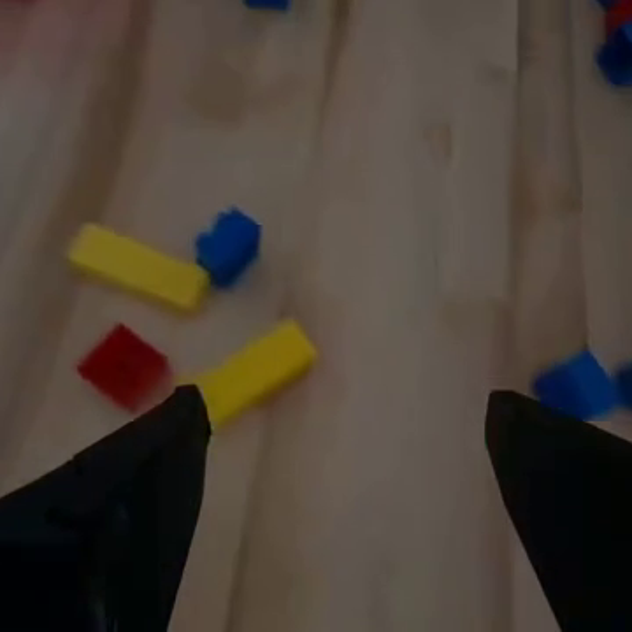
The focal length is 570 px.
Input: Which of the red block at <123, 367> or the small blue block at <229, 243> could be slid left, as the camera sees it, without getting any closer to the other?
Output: the red block
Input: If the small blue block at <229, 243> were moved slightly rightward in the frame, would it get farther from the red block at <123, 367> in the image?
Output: yes
